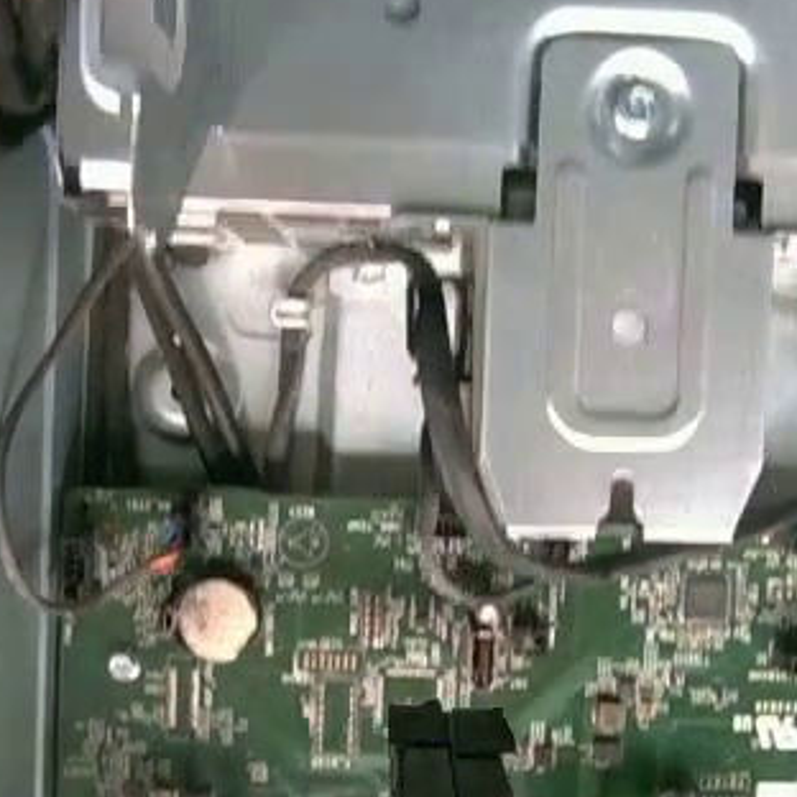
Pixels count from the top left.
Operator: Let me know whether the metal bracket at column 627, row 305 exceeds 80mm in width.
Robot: No.
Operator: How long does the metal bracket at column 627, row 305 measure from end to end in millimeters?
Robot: 75
